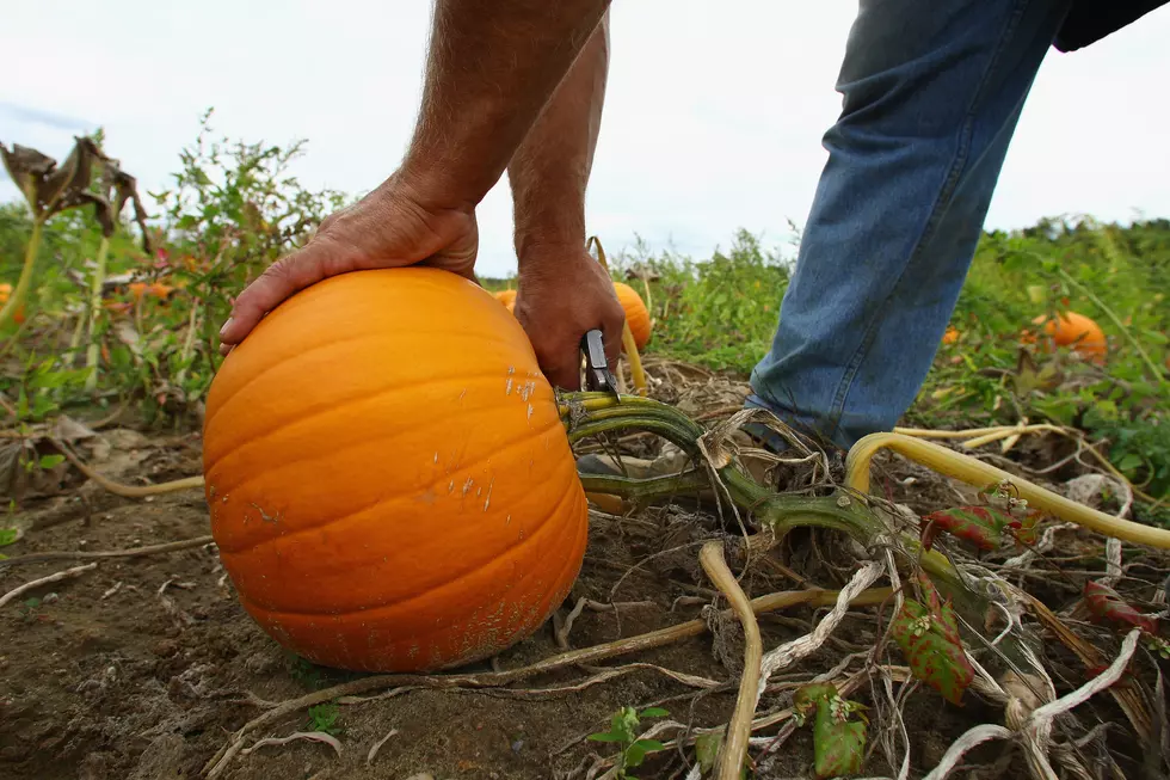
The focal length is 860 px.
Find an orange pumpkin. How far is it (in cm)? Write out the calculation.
Location: (393, 476)
Endpoints: (321, 282), (461, 662)
Span in the image = sqrt((461 - 321)^2 + (662 - 282)^2) = 405 px
True span ≈ 26.2 cm
Distance from the camera = focal length * true span / span in the image = 860 * 26.2 / 405 = 55.6 cm
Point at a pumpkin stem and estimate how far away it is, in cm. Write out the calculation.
Location: (767, 499)
Endpoints: (559, 406), (1024, 653)
Span in the image = sqrt((1024 - 559)^2 + (653 - 406)^2) = 527 px
True span ≈ 39.2 cm
Distance from the camera = focal length * true span / span in the image = 860 * 39.2 / 527 = 64.0 cm
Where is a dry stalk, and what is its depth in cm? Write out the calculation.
Location: (523, 674)
Endpoints: (208, 760), (886, 588)
Span in the image = sqrt((886 - 208)^2 + (760 - 588)^2) = 699 px
True span ≈ 48.1 cm
Distance from the camera = focal length * true span / span in the image = 860 * 48.1 / 699 = 59.2 cm
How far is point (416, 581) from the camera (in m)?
0.543
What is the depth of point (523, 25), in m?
0.521
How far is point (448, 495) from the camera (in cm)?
54.3
